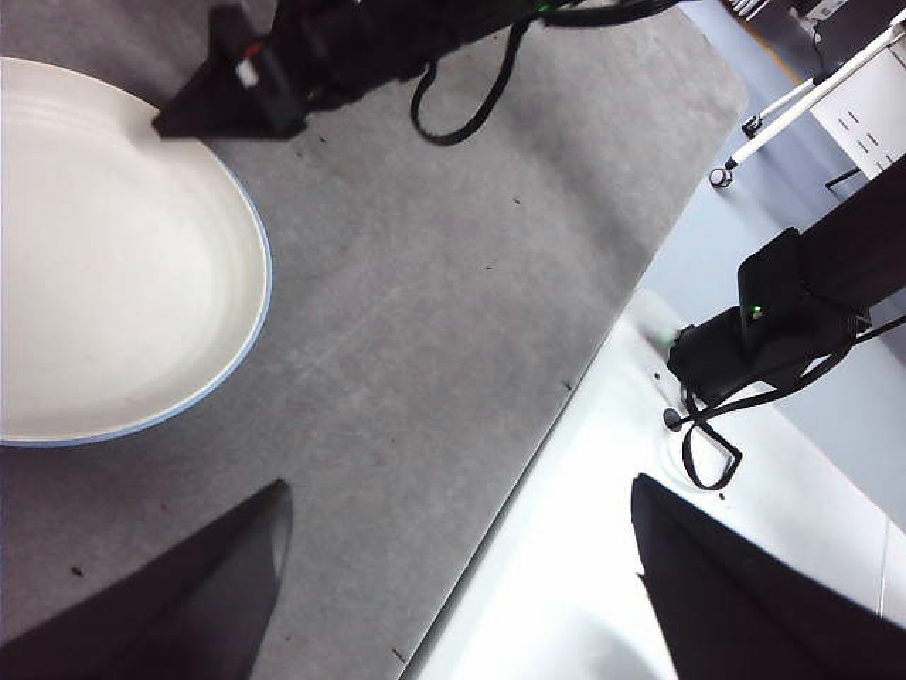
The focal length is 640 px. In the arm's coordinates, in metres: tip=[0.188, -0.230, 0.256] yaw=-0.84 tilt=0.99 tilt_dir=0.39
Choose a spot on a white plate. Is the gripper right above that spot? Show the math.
White plate: pixel (113, 269)
Going straight down, the gripper lands at: (243, 639)
Offset right in the picture ≈ -0.098 m
Offset up in the picture ≈ 0.165 m
Picture right, in the arm's axes = (cos(yaw), sin(yaw)) = (cos(-0.84), sin(-0.84)) = (0.667, -0.745)
Picture up, in the arm's axes = (-sin(yaw), cos(yaw)) = (0.745, 0.667)
Move = offset right × picture right + offset up × picture up = -0.098 × (0.667, -0.745) + 0.165 × (0.745, 0.667) = (0.058, 0.183) m
Goal = tip + move = (0.188, -0.230) + (0.058, 0.183) = (0.246, -0.047) m
Length of the move = √(0.058² + 0.183²) = 0.192 m
Lined up (within 0.02 m)? 0.192 ≥ 0.02, so no
